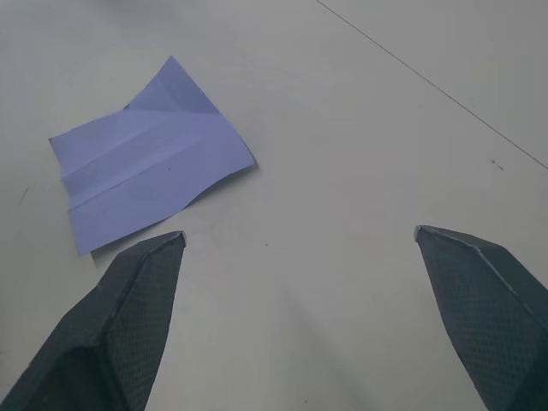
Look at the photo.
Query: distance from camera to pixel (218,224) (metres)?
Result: I'd say 0.231 metres.
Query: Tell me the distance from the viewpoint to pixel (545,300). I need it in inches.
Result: It's 2.4 inches away.
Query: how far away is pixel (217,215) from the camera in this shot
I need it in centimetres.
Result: 23.5 centimetres, roughly.
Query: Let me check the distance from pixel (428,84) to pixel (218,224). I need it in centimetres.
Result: Best guess: 20.4 centimetres.
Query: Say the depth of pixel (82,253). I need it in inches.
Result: Around 9.2 inches.
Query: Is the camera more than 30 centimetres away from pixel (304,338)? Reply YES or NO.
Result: NO
